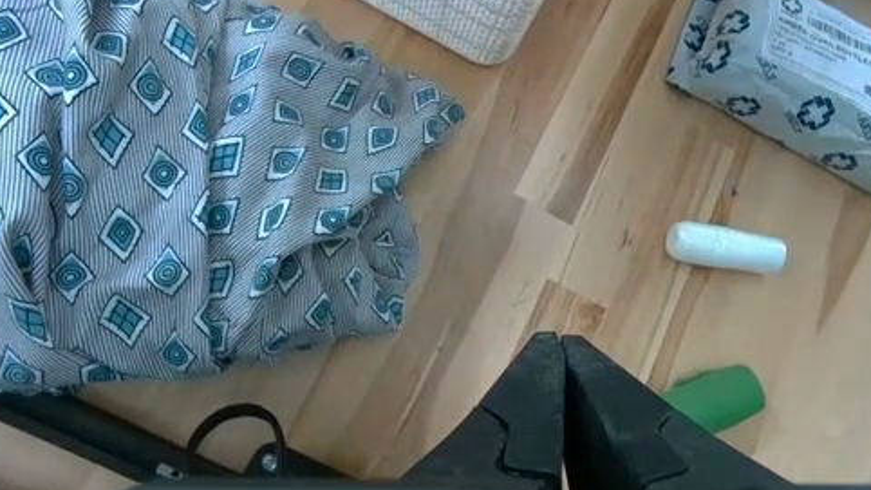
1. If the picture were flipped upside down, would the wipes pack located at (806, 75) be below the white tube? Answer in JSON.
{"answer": "yes"}
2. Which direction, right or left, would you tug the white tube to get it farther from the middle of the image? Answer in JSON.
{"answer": "right"}
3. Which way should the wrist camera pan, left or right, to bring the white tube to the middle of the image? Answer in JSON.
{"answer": "right"}
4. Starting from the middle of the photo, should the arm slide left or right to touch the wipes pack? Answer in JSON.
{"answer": "right"}
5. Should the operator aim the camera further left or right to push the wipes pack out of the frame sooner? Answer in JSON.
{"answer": "left"}
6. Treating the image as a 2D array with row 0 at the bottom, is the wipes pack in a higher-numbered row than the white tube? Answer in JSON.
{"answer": "yes"}
